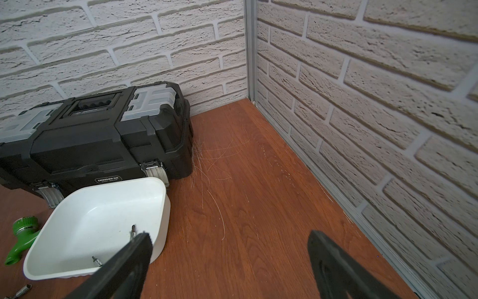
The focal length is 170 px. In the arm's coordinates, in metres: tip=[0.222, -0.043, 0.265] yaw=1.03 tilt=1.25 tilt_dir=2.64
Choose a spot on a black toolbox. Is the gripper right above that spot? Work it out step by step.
Black toolbox: pixel (73, 143)
Going straight down, the gripper lands at: (249, 297)
Error right in the image ~ -0.328 m
Error up in the image ~ 0.203 m
Image right, in the arm's axes = (cos(yaw), sin(yaw)) = (cos(1.03), sin(1.03)) = (0.515, 0.857)
Image up, in the arm's axes = (-sin(yaw), cos(yaw)) = (-0.857, 0.515)
Move = error right * image right + error up * image up = -0.328 * (0.515, 0.857) + 0.203 * (-0.857, 0.515) = (-0.343, -0.177) m
New position = tip + move = (0.222, -0.043) + (-0.343, -0.177) = (-0.121, -0.220) m
Distance to move = sqrt((-0.343)**2 + (-0.177)**2) = 0.386 m
Lined up (within 0.02 m)? 0.386 >= 0.02, so no
